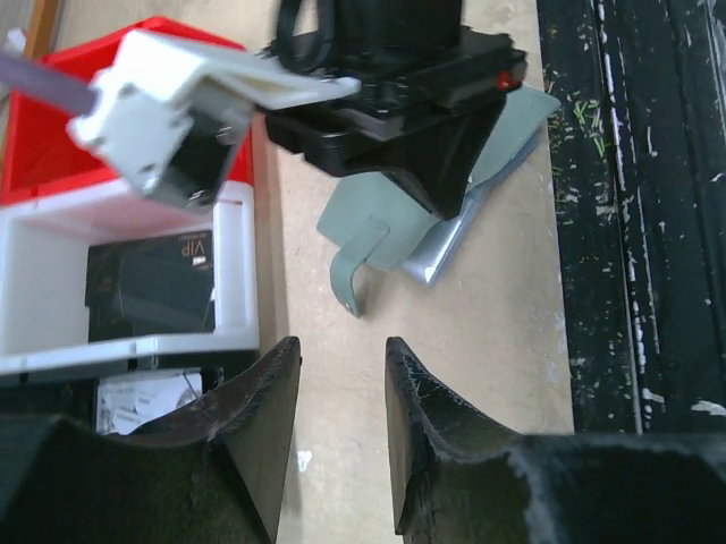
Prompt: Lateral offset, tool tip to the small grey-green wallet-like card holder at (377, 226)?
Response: Right 1.5 cm

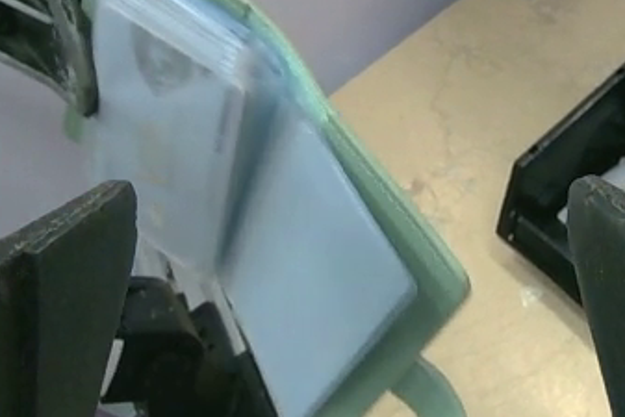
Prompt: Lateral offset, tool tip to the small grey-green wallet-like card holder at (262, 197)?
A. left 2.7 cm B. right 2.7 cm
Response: A

